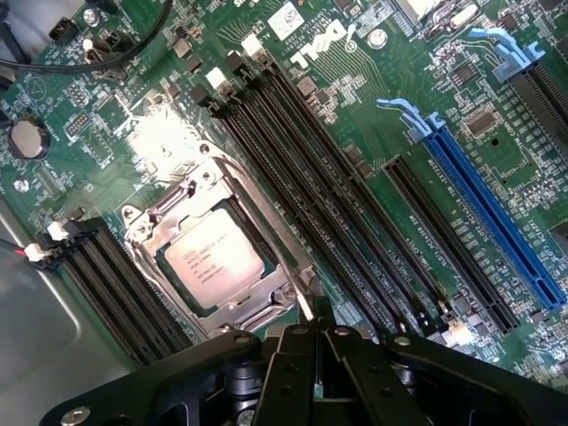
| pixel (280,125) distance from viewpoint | 6.3 in. |
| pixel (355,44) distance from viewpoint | 6.0 in. |
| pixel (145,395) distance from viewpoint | 3.1 in. |
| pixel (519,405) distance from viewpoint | 2.9 in. |
